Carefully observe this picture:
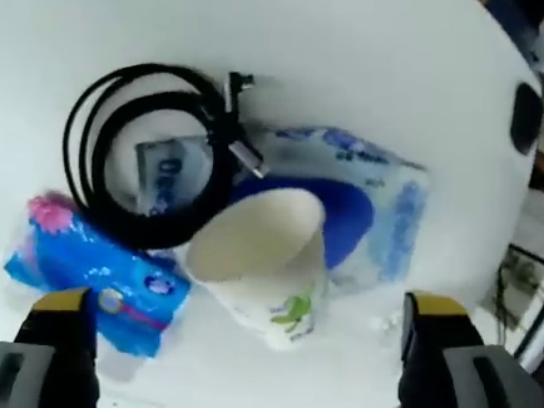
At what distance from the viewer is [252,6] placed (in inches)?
5.38

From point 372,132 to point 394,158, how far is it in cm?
2.9

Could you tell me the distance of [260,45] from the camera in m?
0.147

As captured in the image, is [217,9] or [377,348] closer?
[217,9]

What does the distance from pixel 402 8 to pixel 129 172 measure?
248 mm

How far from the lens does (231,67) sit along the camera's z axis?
0.484ft

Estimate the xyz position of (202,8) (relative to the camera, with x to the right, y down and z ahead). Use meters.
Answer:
(-0.042, -0.123, 0.130)

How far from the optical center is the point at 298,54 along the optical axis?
154 mm

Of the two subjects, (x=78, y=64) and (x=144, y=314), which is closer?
(x=78, y=64)

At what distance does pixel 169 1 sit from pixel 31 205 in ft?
0.551

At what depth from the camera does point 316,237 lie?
0.120 m

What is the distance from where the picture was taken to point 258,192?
168 mm

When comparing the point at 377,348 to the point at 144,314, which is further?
the point at 377,348

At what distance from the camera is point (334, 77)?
163mm

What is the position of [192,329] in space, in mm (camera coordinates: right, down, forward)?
(-65, 110, 204)

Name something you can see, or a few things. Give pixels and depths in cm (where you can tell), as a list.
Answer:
- coiled black cable (146,152)
- smaller blue packet (95,273): 14.9 cm
- white table (359,9): 15.0 cm
- paper cup (265,264)

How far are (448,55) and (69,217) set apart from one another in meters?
0.334

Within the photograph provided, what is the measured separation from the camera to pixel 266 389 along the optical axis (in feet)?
0.841
